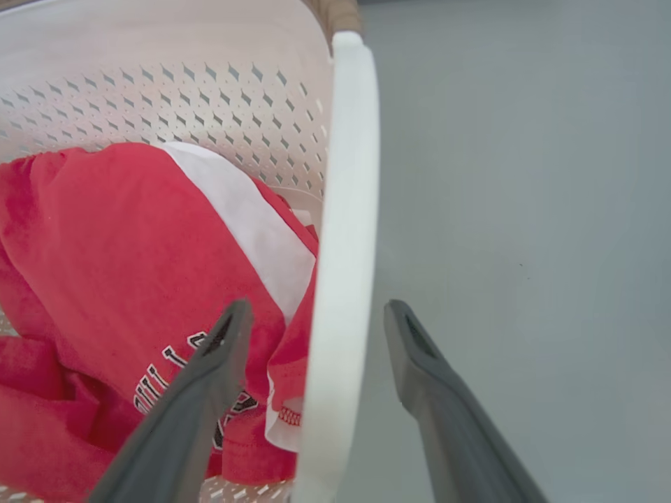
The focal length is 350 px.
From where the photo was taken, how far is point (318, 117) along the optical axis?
0.505ft

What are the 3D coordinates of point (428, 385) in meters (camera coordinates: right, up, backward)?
(0.020, -0.029, -0.075)

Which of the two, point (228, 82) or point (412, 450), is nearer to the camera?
point (228, 82)

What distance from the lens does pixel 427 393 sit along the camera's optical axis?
0.245 feet

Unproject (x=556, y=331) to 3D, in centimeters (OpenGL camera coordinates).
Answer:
(12.9, -4.7, -20.7)

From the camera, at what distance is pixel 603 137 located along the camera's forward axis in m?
0.23

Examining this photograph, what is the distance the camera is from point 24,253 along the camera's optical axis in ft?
0.54

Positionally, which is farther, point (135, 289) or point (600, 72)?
point (600, 72)

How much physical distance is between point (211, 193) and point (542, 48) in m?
0.25

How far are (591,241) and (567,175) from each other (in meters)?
0.04

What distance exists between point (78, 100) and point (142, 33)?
0.216ft

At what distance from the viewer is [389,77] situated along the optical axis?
0.26 m

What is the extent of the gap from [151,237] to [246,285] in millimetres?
55

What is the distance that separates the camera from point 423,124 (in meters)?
0.25

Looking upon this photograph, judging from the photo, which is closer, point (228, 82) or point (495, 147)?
point (228, 82)

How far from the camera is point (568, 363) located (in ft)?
0.66

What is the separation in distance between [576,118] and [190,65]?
0.24 metres

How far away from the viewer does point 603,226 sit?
0.21 m

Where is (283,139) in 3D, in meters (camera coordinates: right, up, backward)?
(-0.027, 0.058, -0.177)

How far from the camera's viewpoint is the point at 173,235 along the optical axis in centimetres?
16.6

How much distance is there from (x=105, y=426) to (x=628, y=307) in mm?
297
